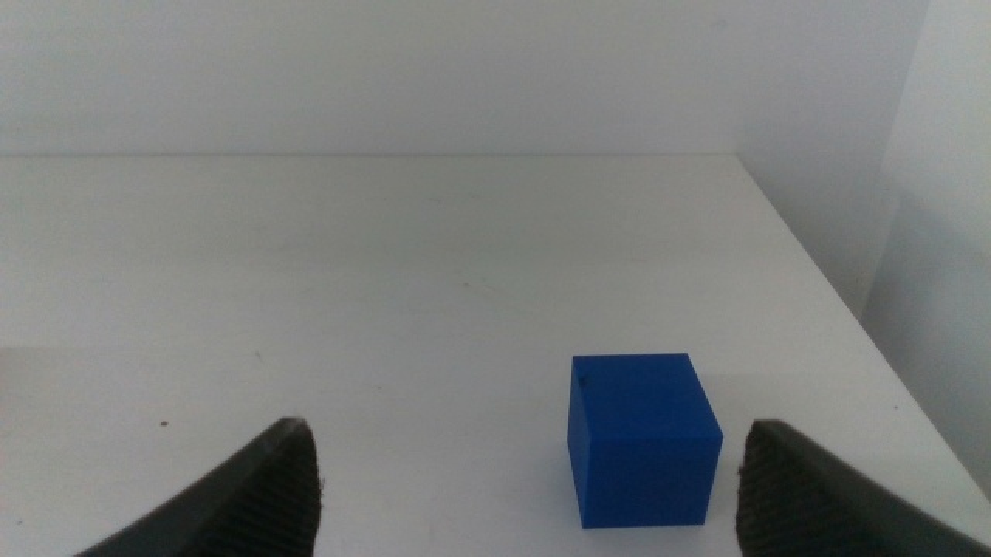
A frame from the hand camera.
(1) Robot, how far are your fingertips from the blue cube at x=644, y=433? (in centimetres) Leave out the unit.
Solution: 14.8
